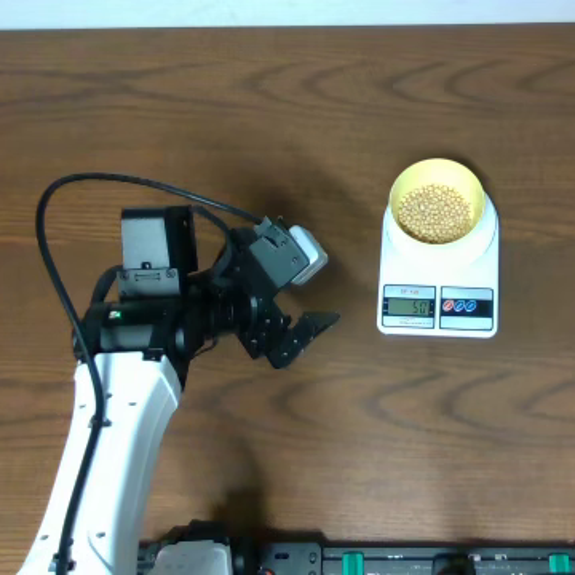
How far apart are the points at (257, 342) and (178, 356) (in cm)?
14.6
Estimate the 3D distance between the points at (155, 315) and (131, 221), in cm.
9.0
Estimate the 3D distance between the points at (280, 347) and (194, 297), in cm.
11.1
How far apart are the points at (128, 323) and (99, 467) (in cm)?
11.8
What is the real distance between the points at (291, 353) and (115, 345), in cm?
20.3
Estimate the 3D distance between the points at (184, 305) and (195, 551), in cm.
25.1
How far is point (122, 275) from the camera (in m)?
0.593
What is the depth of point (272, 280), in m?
0.704
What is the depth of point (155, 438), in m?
0.520
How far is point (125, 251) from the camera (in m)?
0.590
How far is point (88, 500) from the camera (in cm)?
44.9
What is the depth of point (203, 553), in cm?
67.1
